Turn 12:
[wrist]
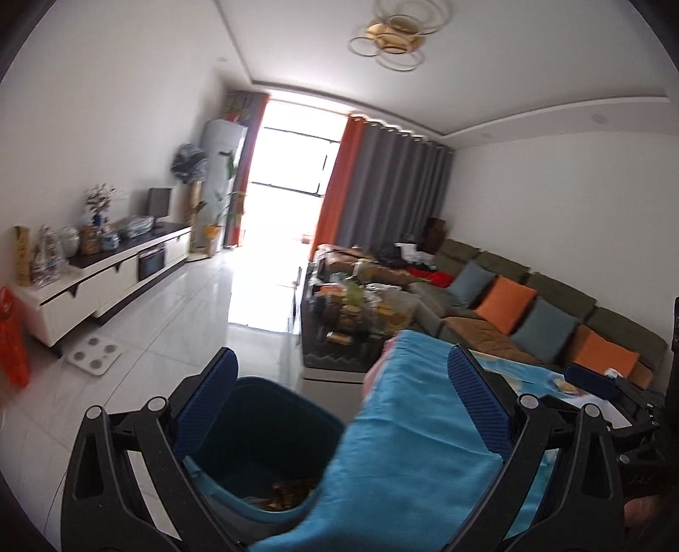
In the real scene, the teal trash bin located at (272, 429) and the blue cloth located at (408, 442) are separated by 0.23 meters, point to point.
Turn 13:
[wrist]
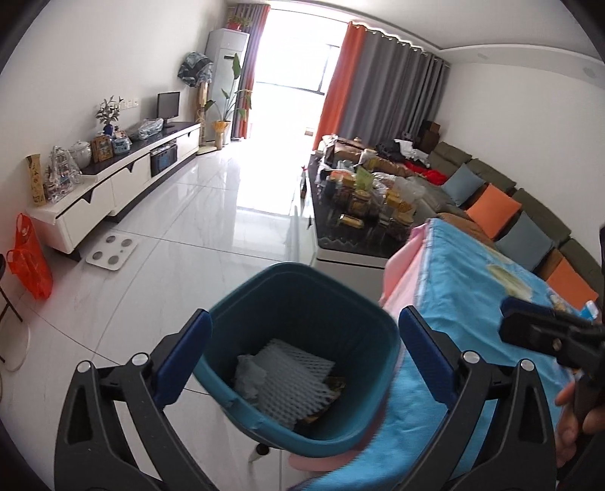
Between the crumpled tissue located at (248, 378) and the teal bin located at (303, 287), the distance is 0.16 meters.
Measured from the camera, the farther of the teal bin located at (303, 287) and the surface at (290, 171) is the surface at (290, 171).
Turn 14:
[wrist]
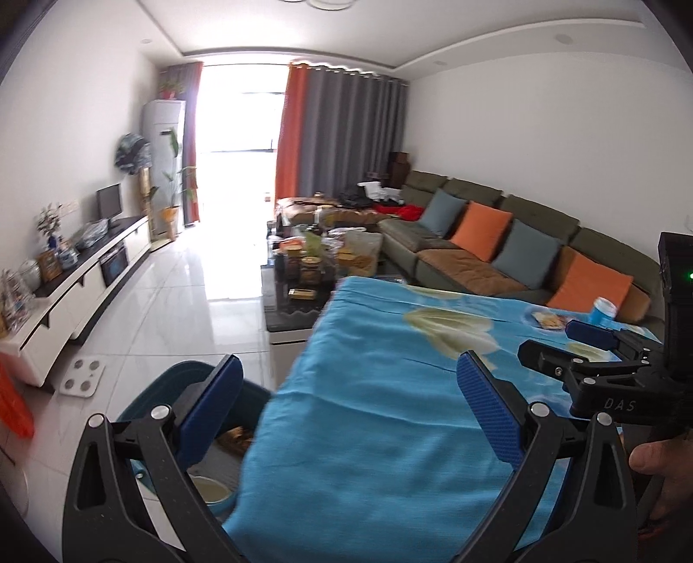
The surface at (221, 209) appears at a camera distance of 3.63 meters.
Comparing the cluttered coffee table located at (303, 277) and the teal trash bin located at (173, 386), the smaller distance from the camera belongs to the teal trash bin.
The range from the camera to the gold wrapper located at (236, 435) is 0.34 meters.
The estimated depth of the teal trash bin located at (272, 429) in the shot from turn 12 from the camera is 0.36 meters.
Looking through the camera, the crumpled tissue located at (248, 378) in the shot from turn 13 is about 0.28 meters away.
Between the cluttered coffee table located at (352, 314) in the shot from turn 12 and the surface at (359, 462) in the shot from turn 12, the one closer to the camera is the surface at (359, 462) in the shot from turn 12.
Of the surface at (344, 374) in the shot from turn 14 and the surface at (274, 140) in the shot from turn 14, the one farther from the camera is the surface at (274, 140) in the shot from turn 14.
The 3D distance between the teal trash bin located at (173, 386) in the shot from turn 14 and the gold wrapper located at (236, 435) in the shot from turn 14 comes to 0.13 meters.
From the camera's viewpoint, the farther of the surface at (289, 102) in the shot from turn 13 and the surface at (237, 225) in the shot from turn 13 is the surface at (289, 102) in the shot from turn 13.
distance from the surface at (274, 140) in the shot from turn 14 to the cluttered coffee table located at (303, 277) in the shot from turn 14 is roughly 3.15 meters
